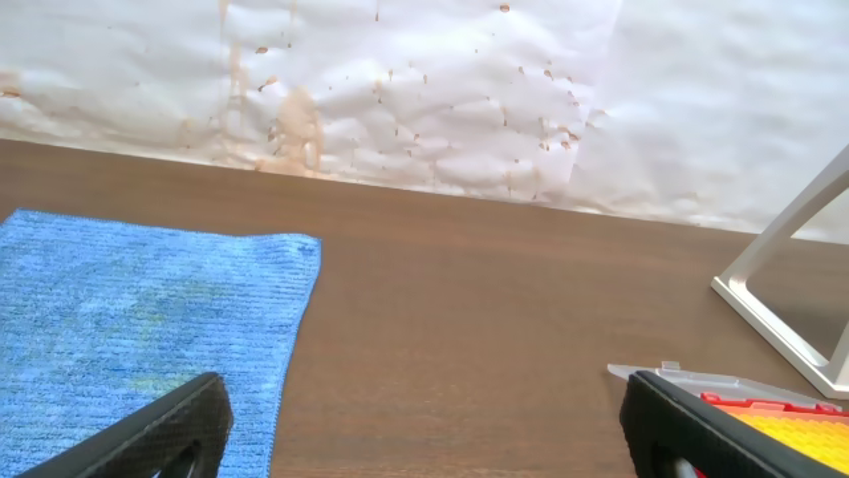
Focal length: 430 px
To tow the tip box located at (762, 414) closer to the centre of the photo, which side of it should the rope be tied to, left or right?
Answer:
Left.
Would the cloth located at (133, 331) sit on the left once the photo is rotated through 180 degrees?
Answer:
No.
